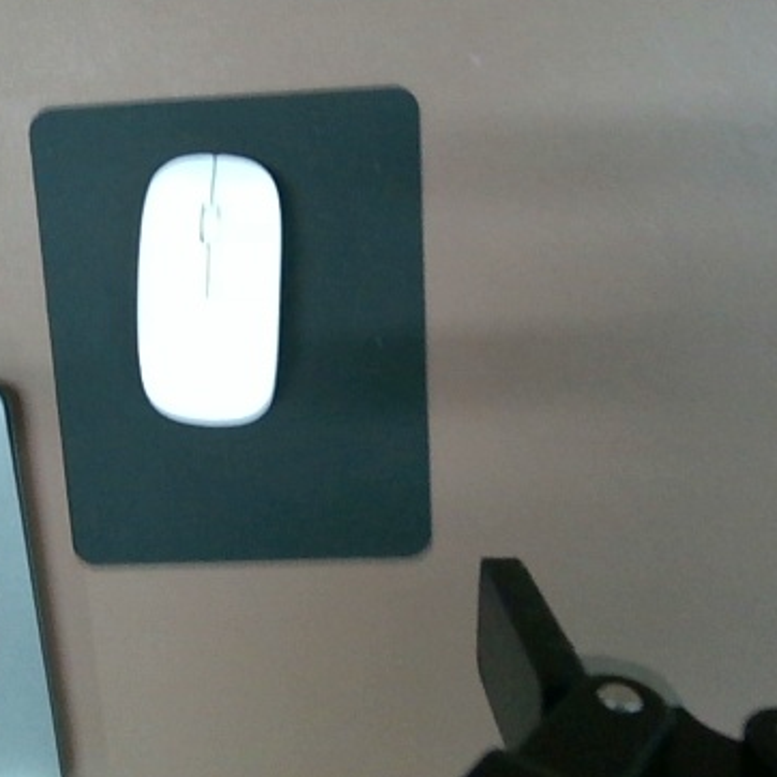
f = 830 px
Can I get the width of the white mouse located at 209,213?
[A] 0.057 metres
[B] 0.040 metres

[A] 0.057 metres

